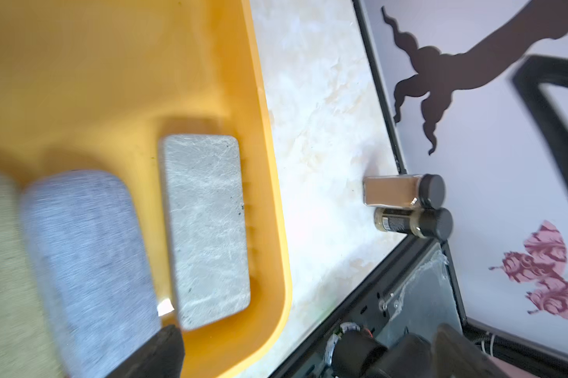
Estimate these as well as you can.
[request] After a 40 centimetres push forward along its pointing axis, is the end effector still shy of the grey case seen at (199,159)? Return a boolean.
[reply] False
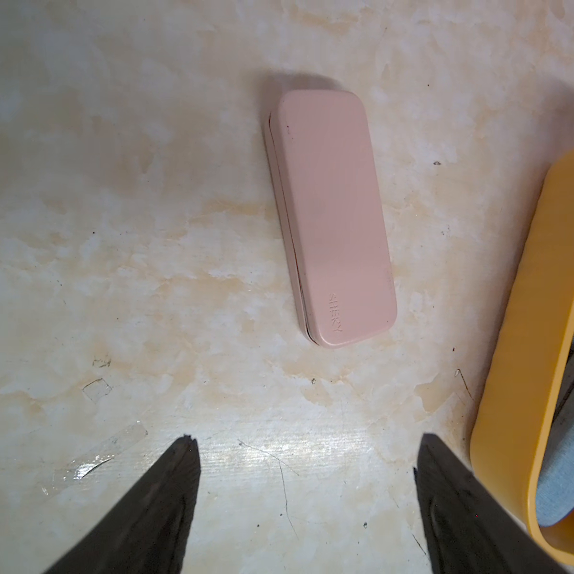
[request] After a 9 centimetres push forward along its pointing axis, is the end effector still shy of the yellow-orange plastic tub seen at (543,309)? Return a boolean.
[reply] True
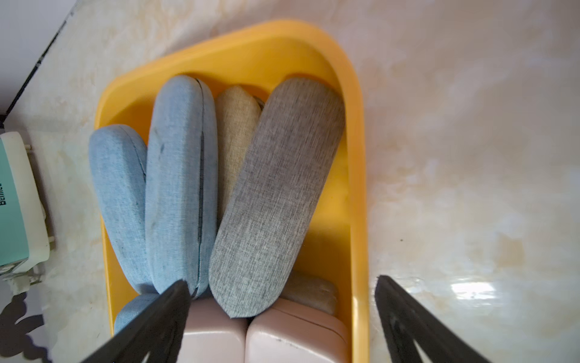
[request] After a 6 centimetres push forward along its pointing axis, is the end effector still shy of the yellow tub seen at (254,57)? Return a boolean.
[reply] True
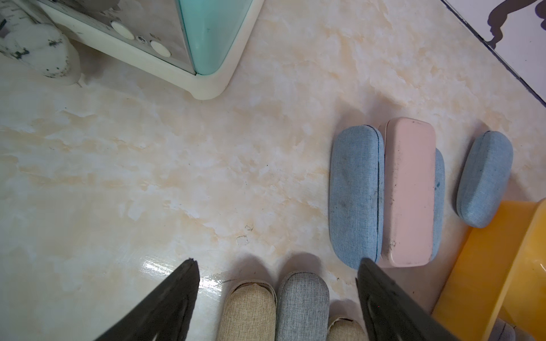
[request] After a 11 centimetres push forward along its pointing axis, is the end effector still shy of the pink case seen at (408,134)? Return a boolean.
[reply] True
